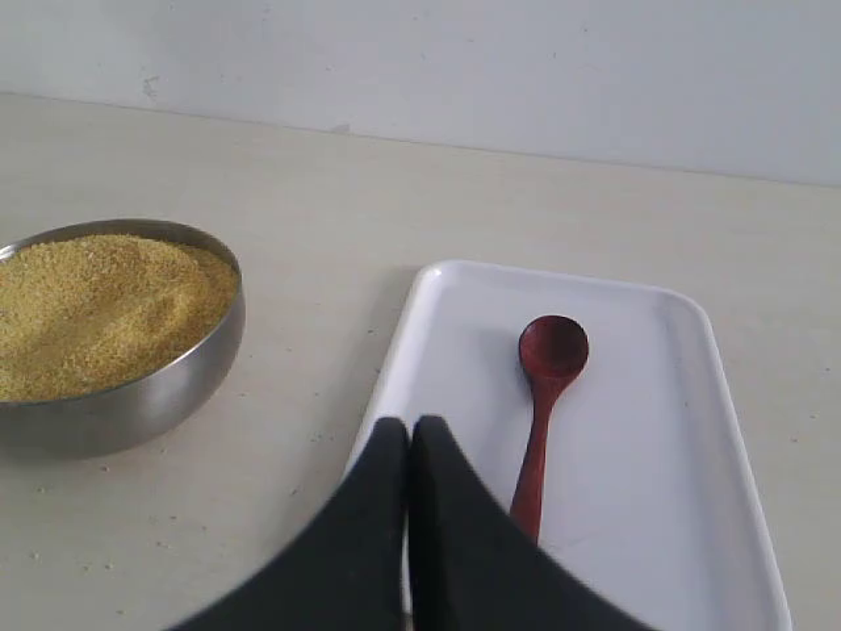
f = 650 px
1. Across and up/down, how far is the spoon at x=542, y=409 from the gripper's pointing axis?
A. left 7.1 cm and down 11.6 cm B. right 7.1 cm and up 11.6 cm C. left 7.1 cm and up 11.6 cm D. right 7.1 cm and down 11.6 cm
D
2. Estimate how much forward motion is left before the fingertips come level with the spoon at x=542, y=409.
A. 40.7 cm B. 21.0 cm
B
